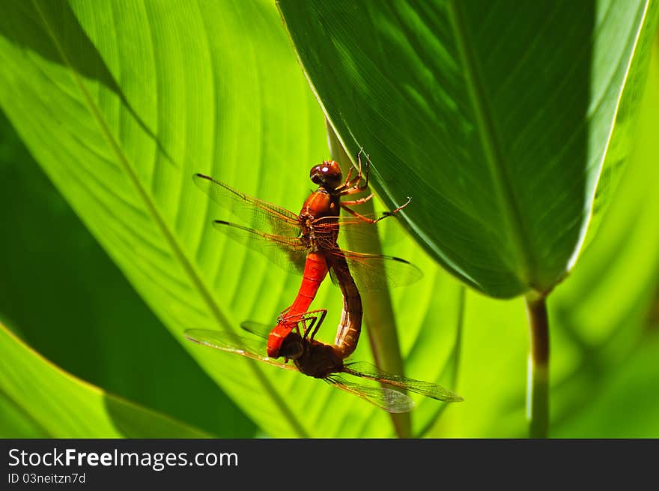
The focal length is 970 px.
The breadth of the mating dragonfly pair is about 0.076 m.
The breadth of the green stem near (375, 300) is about 0.007 m.
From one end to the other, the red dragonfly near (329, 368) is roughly 0.073 m.
